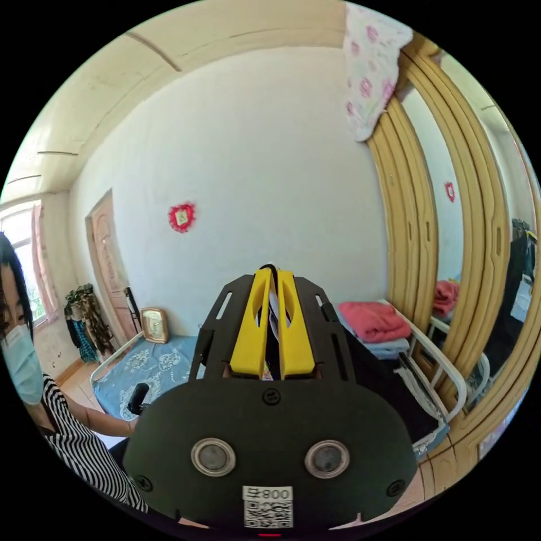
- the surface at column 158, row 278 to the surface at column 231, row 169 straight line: 124.0cm
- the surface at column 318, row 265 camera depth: 111.3cm
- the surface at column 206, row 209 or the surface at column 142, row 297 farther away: The surface at column 142, row 297
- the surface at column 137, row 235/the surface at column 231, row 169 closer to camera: The surface at column 231, row 169
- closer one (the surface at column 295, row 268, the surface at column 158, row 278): The surface at column 295, row 268
